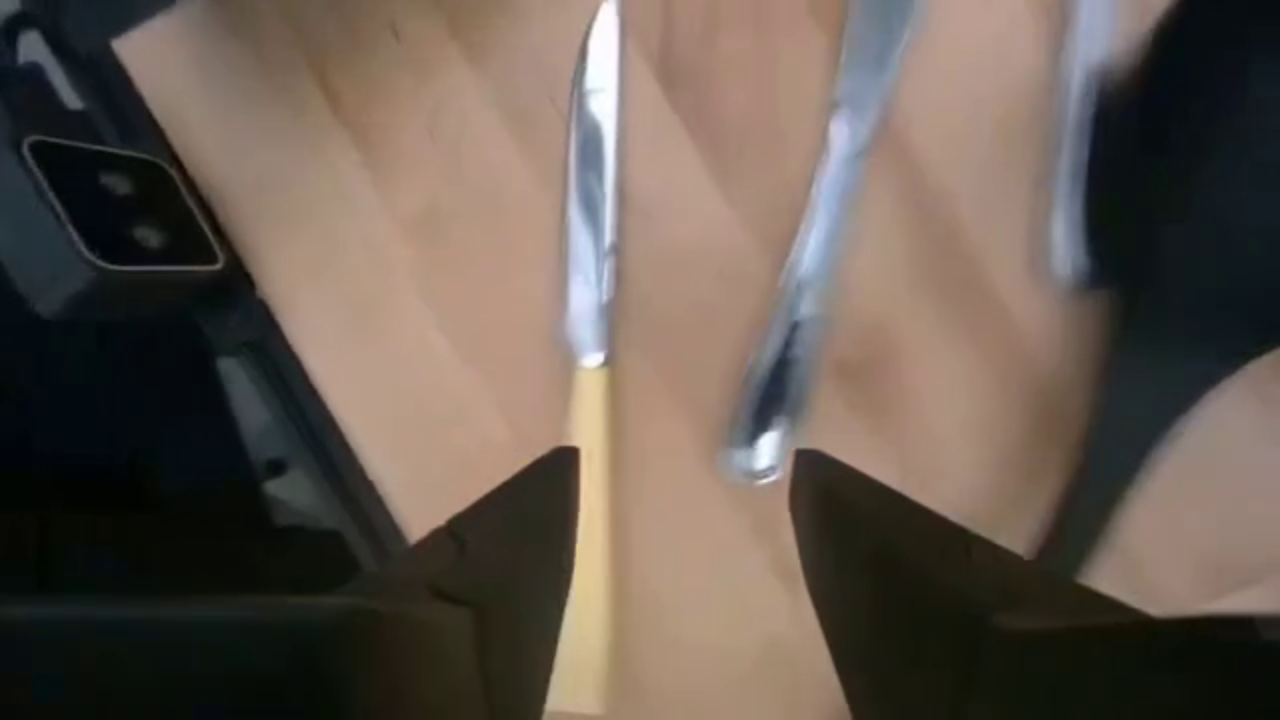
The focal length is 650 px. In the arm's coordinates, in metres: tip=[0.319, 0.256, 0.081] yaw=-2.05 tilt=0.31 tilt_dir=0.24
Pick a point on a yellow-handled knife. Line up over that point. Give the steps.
Yellow-handled knife: pixel (591, 301)
Where the gripper would land: (733, 385)
Gap right in the image ≈ -0.045 m
Gap up in the image ≈ 0.026 m
Image right, in the arm's axes = (cos(yaw), sin(yaw)) = (cos(-2.05), sin(-2.05)) = (-0.461, -0.887)
Image up, in the arm's axes = (-sin(yaw), cos(yaw)) = (0.887, -0.461)
Move = gap right · image right + gap up · image up = -0.045 · (-0.461, -0.887) + 0.026 · (0.887, -0.461) = (0.044, 0.028) m
New position = tip + move = (0.319, 0.256) + (0.044, 0.028) = (0.363, 0.284) m
Distance to move = √(0.044² + 0.028²) = 0.052 m
Lined up to begin with (within 0.02 m)? 0.052 ≥ 0.02, so no
